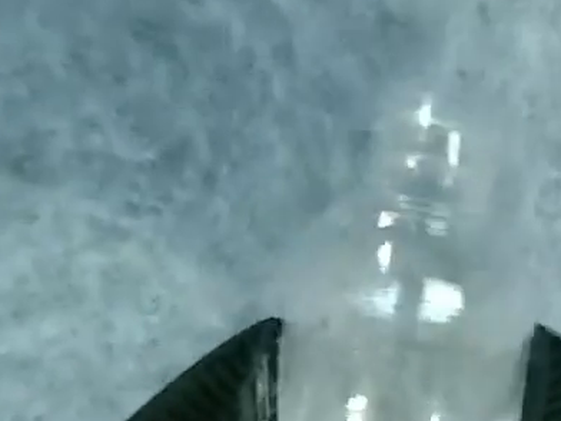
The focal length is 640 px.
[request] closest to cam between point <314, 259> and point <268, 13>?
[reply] point <268, 13>
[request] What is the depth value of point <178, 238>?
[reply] ~0.133 m
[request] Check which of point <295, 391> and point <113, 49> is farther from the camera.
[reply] point <295, 391>
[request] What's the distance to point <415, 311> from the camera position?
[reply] ~0.131 m
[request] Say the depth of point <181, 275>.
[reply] ~0.137 m
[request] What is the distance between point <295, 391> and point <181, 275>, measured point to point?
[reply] ~0.035 m
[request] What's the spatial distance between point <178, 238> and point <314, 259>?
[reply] ~0.028 m
